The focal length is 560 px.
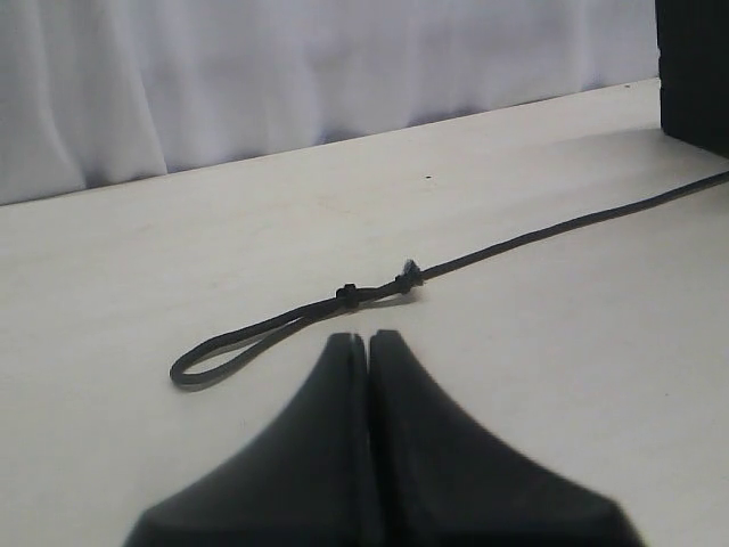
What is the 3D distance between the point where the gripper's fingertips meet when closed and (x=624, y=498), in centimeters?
24.0

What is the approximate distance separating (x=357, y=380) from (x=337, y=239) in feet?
1.418

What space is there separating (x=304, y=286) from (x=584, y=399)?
8.91 inches

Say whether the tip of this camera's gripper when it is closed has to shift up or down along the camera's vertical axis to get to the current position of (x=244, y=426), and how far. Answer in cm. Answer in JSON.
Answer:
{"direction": "down", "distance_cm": 7.7}

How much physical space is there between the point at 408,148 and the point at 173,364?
0.419 meters

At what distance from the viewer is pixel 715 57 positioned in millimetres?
591

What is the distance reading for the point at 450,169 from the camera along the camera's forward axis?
647mm

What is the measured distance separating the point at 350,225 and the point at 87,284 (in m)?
0.238

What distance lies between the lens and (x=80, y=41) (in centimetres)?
56.4

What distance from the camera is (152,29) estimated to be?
0.589 m

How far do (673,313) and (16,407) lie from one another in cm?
45.7

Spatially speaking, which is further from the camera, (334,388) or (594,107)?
(594,107)

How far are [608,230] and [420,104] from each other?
1.125 feet

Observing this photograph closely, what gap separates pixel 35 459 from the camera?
33.1 centimetres

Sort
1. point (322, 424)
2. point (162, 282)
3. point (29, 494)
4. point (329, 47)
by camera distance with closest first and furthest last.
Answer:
point (322, 424)
point (29, 494)
point (162, 282)
point (329, 47)

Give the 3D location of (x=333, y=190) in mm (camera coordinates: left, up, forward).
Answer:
(32, 63, 612)

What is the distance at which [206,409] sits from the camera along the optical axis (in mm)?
357

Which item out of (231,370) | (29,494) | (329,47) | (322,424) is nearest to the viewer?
(322,424)

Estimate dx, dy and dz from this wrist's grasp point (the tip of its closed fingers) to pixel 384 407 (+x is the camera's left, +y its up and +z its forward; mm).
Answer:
(-2, 8, -34)

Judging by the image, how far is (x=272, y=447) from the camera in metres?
0.073

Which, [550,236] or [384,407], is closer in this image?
[384,407]

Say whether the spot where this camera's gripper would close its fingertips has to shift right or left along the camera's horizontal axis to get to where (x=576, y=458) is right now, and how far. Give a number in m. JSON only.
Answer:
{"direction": "right", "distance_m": 0.118}

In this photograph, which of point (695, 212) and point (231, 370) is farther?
point (695, 212)

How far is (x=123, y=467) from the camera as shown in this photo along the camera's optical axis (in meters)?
0.324

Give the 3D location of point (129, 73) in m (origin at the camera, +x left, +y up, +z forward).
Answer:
(0.246, 0.184, 0.597)

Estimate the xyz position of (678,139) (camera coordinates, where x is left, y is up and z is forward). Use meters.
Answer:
(-0.382, 0.132, 0.685)

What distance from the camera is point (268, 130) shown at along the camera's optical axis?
0.696 m
